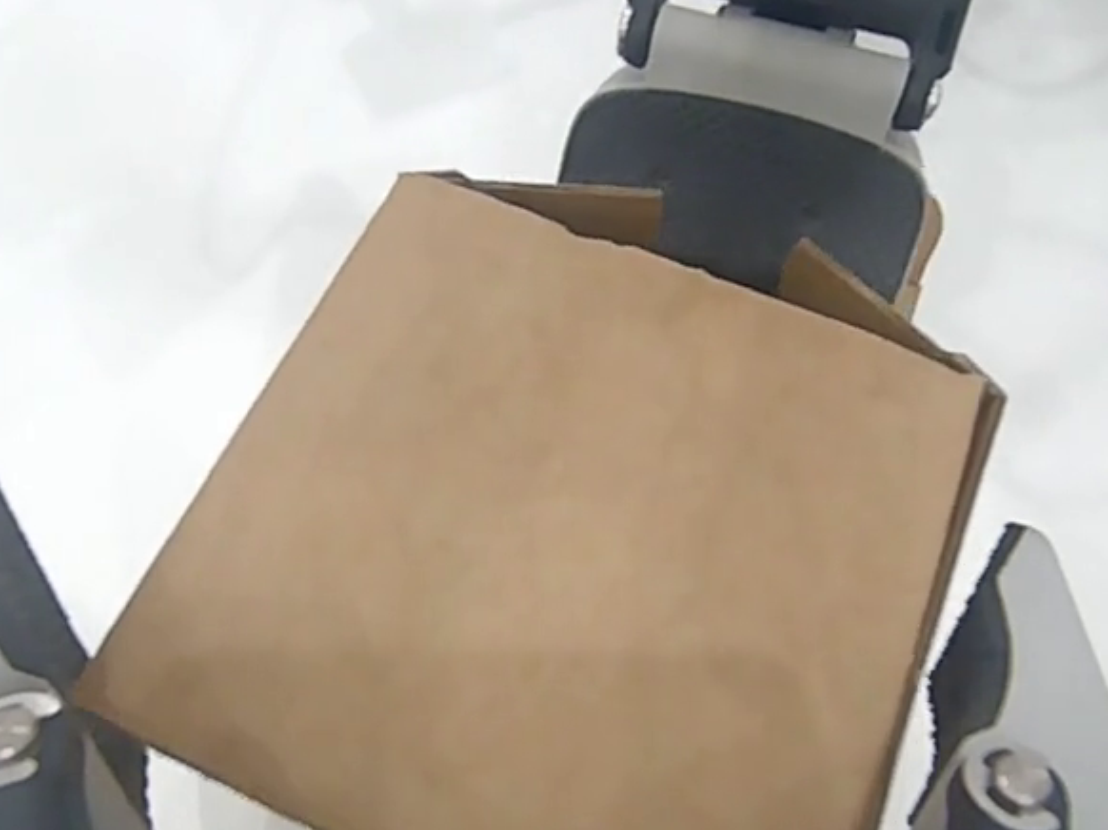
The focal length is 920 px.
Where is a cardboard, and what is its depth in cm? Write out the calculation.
Pixel: (553, 587)
Edge pixels: (266, 390), (905, 710)
Size in pixels = sqrt((905 - 266)**2 + (710 - 390)**2) = 715 px
Real size ~ 7.6 cm
Distance from the camera = focal length * real size / size in pixels = 920 * 7.6 / 715 = 9.8 cm
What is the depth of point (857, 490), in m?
0.10
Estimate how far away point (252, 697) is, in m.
0.09
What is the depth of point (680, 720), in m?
0.09
